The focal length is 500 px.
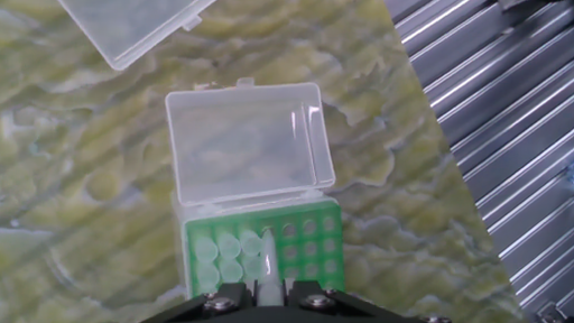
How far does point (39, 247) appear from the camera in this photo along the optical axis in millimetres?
462

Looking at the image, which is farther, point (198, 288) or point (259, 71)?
point (259, 71)

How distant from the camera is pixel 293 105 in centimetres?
45.3

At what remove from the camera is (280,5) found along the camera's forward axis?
496 millimetres

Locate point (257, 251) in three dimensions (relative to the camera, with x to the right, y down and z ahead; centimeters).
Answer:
(-2.2, 6.6, 37.5)

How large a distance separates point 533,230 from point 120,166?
0.508 meters

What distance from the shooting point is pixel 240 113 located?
50.1 centimetres

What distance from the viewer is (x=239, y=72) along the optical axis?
19.47 inches

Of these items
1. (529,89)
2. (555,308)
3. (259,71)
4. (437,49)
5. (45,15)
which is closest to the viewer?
(45,15)

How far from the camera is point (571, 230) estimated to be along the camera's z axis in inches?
26.53

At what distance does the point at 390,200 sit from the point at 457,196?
9.0 centimetres

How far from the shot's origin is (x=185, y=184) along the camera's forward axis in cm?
49.4

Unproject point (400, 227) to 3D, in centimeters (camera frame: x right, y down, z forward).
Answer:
(13.0, 7.5, 58.5)

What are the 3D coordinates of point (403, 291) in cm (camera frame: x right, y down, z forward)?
(13.6, 15.1, 60.0)

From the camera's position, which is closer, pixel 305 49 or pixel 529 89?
pixel 305 49

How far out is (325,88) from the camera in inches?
20.73

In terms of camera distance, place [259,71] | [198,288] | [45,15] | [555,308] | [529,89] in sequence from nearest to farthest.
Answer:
1. [198,288]
2. [45,15]
3. [259,71]
4. [529,89]
5. [555,308]

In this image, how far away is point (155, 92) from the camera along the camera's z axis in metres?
0.472

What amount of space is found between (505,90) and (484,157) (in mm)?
83

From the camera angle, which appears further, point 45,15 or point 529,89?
point 529,89

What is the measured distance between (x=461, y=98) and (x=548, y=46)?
135 millimetres

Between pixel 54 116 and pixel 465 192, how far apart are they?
454 millimetres

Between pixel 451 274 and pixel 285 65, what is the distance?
326 millimetres
